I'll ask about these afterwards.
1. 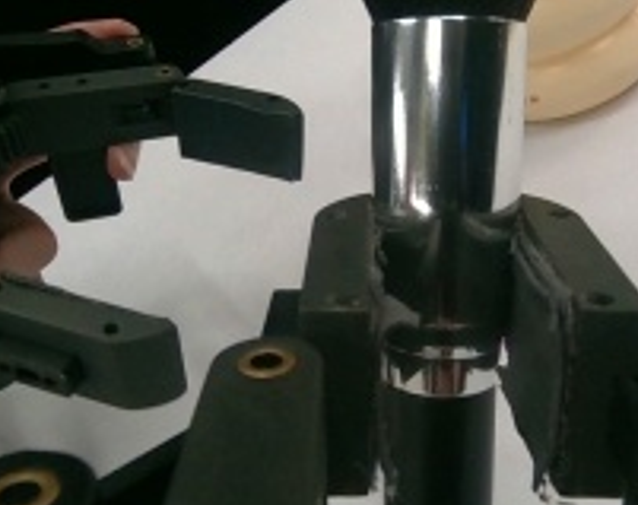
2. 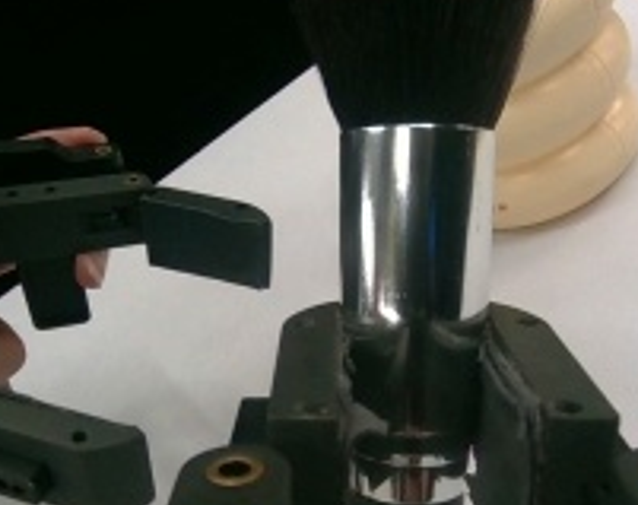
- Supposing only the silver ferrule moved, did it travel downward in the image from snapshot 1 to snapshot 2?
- yes
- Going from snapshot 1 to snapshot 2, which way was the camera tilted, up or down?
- up
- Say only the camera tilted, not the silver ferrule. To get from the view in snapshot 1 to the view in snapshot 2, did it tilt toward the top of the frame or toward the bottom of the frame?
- toward the top of the frame
